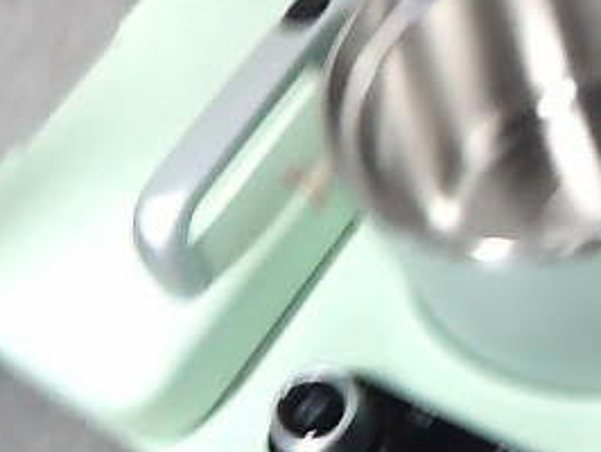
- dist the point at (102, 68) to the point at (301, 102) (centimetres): 14
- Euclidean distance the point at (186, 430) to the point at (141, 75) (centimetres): 18
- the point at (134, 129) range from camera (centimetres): 45
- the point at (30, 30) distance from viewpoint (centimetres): 72
